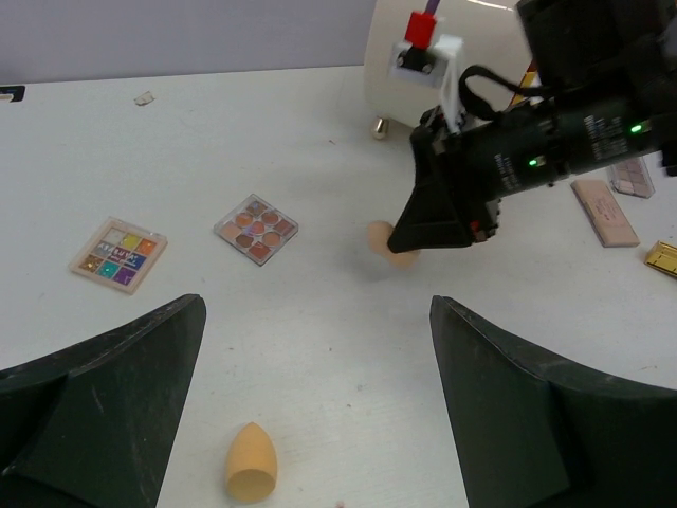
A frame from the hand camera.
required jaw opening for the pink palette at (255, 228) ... 7.2 cm
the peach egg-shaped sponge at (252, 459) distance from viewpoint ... 30.9 cm
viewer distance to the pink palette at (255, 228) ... 46.6 cm
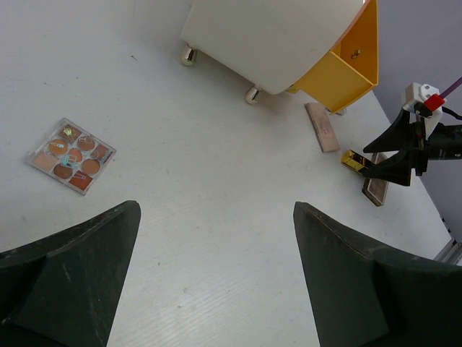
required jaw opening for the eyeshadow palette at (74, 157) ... 6.9 cm
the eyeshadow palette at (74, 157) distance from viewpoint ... 32.5 cm
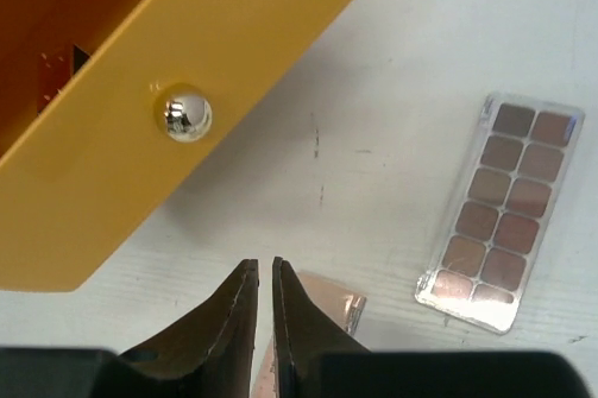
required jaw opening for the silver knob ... 1.8 cm
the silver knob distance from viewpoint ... 18.0 cm
